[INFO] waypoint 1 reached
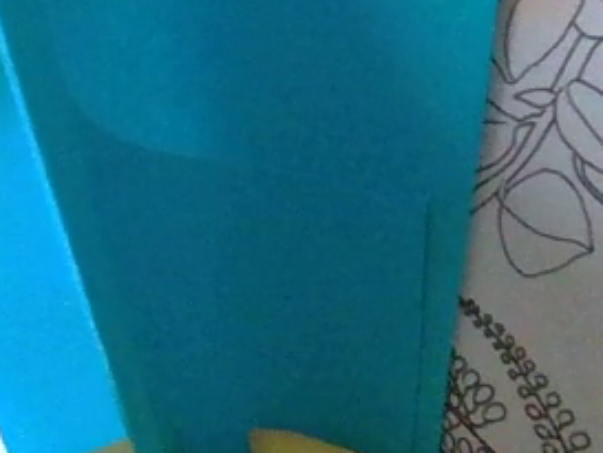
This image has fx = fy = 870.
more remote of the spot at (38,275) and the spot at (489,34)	The spot at (38,275)
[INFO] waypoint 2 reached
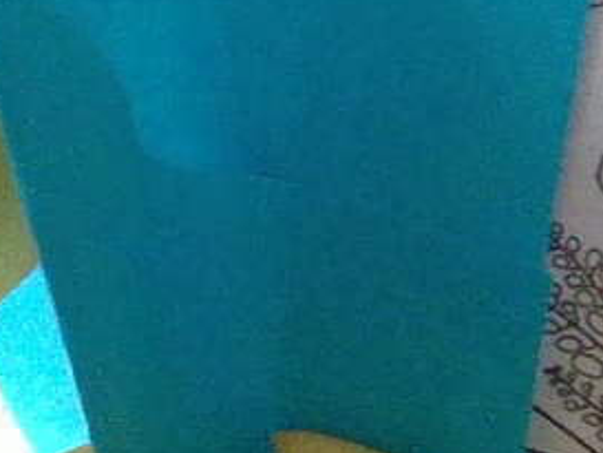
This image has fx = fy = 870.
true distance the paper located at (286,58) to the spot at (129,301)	3 cm
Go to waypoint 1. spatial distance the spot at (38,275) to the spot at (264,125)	5 cm
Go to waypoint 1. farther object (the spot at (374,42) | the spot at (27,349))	The spot at (27,349)
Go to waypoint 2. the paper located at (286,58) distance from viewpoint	9 cm
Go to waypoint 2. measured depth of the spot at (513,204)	8 cm
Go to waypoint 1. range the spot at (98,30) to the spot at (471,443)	5 cm
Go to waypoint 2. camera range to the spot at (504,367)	8 cm
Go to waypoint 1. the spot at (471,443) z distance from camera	9 cm
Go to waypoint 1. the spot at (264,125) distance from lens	8 cm
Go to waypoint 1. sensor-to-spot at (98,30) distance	7 cm
